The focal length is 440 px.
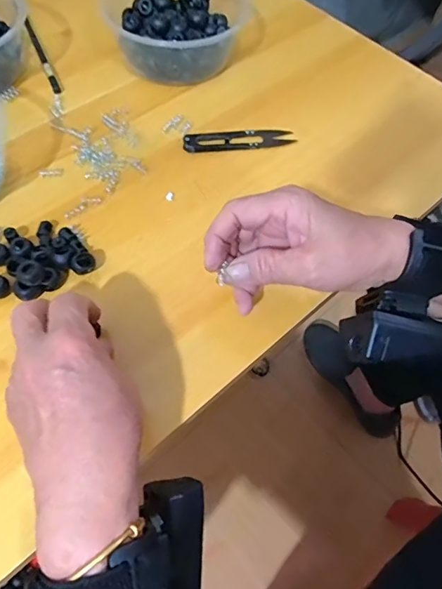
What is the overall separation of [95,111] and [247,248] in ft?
0.74

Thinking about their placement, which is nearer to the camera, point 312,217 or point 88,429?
point 88,429

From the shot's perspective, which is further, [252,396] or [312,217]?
[252,396]

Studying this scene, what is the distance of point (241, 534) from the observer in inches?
26.30

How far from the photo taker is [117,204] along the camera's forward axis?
36.4 cm

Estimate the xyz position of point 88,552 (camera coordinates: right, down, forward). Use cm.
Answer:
(-5.8, 11.2, 18.8)

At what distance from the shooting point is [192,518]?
0.811ft

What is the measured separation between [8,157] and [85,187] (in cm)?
7.6

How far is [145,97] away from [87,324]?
0.908 feet

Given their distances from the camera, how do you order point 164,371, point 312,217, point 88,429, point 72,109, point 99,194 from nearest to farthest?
point 88,429 < point 312,217 < point 164,371 < point 99,194 < point 72,109

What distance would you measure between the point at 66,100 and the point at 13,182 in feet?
0.35

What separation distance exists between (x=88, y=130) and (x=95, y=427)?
289mm

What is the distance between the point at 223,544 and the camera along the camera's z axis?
661mm

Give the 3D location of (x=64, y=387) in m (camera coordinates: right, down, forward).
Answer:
(-0.078, 0.046, 0.217)

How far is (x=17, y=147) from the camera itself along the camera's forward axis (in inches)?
15.26

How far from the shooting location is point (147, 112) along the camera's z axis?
0.41 m

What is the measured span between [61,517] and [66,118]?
13.42 inches

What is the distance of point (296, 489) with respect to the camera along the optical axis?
2.305ft

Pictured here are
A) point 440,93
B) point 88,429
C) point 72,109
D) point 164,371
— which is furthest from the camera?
point 440,93

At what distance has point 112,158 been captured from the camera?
0.38 meters

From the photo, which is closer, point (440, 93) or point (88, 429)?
point (88, 429)

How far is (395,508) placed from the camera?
67.5 centimetres

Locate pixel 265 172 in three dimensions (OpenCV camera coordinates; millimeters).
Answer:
(38, -105, 383)
